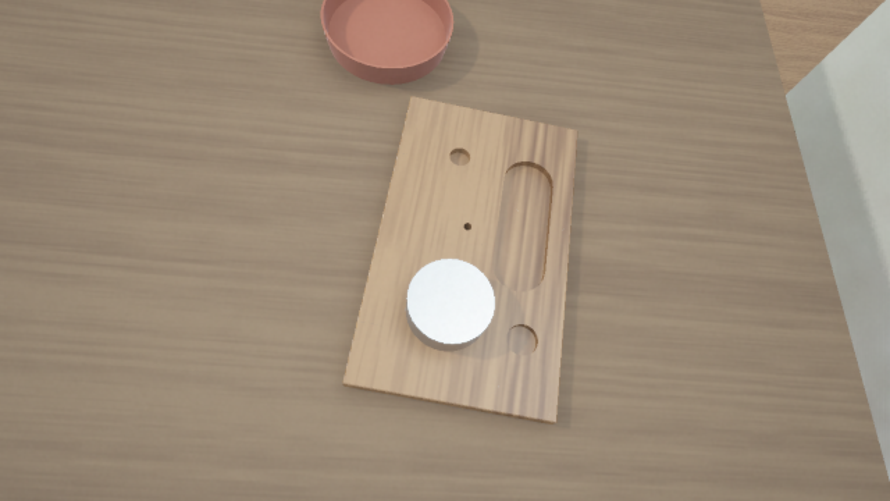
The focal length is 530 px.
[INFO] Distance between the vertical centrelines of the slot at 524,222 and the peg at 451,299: 0.07 m
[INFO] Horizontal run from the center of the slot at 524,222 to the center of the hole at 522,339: 0.07 m
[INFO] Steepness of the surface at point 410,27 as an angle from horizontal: 0 deg
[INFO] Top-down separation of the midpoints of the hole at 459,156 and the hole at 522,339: 0.12 m
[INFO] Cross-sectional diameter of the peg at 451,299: 0.04 m
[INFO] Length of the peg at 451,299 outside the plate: 0.02 m
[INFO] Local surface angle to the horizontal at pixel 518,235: 0 deg
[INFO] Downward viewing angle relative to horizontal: 66 deg
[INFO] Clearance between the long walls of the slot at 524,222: 0.03 m
